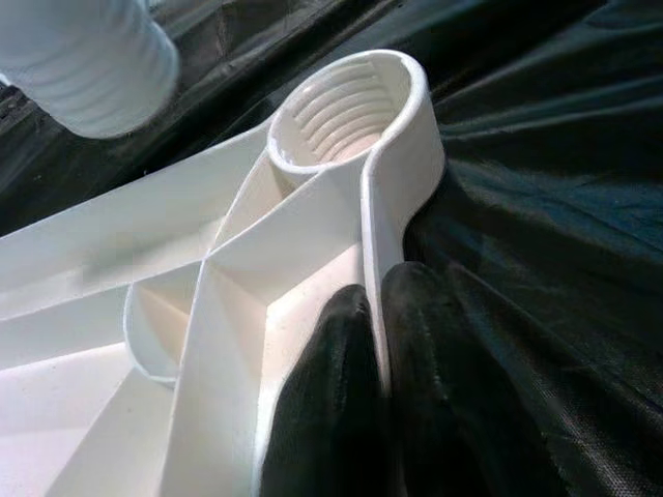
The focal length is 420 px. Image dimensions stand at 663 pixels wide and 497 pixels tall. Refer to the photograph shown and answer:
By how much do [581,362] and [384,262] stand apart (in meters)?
0.053

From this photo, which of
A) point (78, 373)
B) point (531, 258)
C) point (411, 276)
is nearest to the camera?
point (411, 276)

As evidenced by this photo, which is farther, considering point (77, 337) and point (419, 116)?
point (77, 337)

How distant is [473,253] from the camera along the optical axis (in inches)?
5.00

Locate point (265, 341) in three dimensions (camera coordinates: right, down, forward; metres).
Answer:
(-0.024, 0.030, 0.136)

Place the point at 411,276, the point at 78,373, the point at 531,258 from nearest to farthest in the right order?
the point at 411,276
the point at 531,258
the point at 78,373

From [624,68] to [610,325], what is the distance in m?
0.094

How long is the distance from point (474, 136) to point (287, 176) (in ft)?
0.224

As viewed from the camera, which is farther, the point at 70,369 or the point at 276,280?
the point at 70,369

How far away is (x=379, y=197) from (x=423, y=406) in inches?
2.88

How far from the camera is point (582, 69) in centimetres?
14.8

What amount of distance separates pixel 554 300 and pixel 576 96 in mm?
79

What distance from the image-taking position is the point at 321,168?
0.423 ft

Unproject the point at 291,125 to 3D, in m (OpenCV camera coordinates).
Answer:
(-0.018, -0.045, 0.153)

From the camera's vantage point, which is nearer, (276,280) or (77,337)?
(276,280)

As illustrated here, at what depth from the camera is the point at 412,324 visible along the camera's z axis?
0.070 meters

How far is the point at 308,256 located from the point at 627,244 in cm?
9.1

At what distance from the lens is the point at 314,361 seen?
0.217 feet

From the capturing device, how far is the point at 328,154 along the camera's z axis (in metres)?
0.156

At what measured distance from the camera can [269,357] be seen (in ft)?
0.428

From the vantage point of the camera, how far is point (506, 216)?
130 millimetres

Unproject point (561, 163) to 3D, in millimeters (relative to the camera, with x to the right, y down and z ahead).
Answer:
(70, -27, 132)

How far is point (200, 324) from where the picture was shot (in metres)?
0.126
